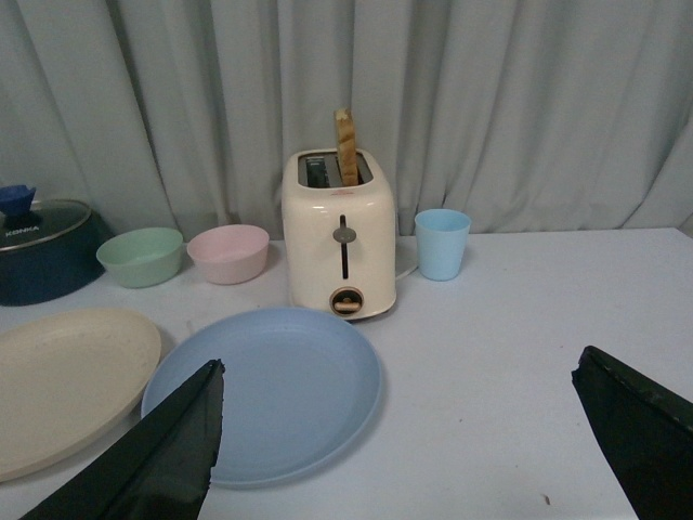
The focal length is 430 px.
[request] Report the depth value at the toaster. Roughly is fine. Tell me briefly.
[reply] Roughly 47 centimetres.
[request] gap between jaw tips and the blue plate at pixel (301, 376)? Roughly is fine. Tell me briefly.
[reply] Approximately 37 centimetres.
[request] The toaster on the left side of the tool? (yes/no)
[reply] yes
